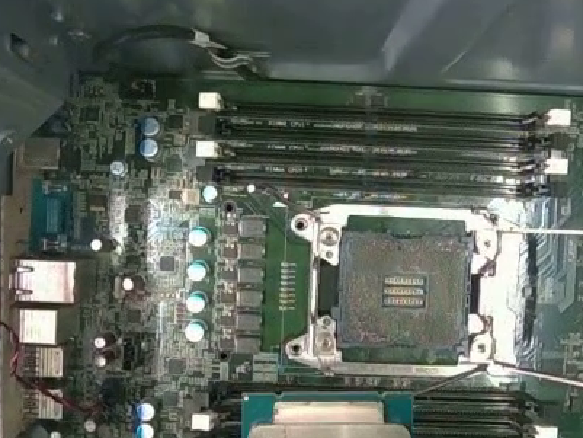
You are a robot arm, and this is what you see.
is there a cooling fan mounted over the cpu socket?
No, the socket is uncovered with no fan on it.
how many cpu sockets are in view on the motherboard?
There is one CPU socket in view.
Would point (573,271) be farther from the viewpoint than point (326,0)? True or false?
true
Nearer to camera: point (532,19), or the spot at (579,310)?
point (532,19)
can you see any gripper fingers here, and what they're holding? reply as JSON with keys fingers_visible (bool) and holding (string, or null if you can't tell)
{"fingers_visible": false, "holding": null}
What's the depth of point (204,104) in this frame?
~242 millimeters
